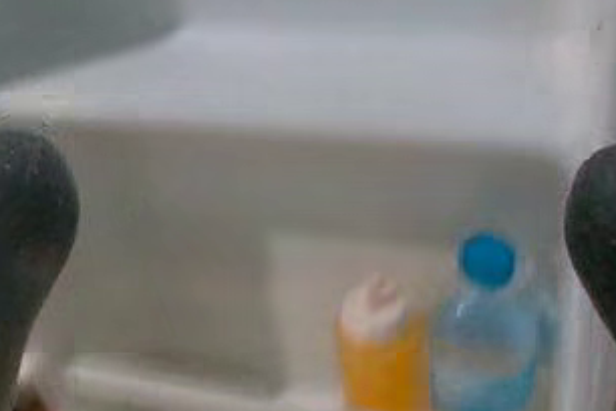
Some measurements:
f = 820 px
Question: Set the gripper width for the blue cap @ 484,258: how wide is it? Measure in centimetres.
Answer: 2.8

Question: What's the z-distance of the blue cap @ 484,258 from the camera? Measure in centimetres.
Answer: 41.0

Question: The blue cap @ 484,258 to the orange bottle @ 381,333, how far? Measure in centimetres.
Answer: 9.2

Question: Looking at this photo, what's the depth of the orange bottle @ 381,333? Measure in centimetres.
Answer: 47.1

